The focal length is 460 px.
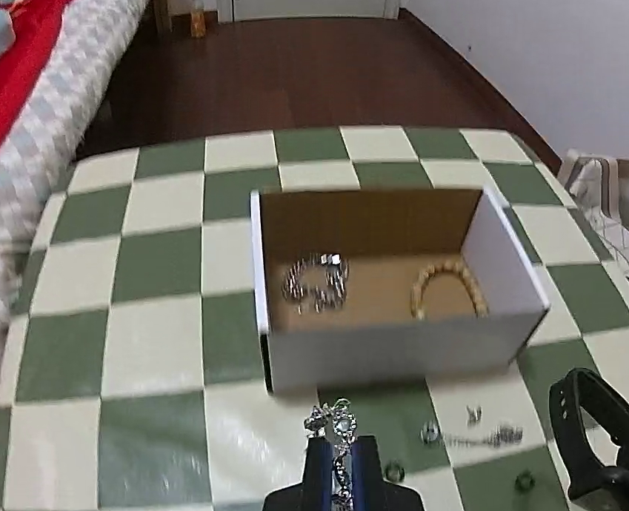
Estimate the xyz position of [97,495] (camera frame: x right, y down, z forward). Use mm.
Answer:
(-135, 139, 224)

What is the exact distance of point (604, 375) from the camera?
0.295 metres

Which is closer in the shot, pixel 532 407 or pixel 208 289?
pixel 532 407

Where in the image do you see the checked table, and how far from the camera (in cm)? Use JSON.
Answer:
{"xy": [155, 286], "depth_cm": 33.8}

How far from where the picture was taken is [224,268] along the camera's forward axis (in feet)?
1.153

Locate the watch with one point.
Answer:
[593,428]

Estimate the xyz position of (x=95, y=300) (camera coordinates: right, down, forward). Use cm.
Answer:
(-17.2, 3.0, 32.7)

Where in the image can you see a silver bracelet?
(316, 284)

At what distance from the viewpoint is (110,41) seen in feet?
2.658

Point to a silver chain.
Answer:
[334, 421]

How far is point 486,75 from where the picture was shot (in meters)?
1.518

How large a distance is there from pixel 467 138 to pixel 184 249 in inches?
13.81

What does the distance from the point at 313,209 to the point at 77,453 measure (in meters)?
0.232

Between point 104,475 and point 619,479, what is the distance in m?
0.280

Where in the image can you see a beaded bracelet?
[448, 291]

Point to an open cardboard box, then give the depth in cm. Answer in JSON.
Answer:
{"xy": [393, 346], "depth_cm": 25.6}

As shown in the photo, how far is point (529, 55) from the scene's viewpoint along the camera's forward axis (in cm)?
123.8

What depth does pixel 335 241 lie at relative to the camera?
0.348m

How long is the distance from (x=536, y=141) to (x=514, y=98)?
0.658 feet

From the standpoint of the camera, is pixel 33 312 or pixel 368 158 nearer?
pixel 33 312

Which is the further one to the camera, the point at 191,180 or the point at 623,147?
the point at 623,147

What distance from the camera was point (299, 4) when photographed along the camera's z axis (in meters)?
2.058

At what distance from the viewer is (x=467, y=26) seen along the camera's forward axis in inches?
62.20
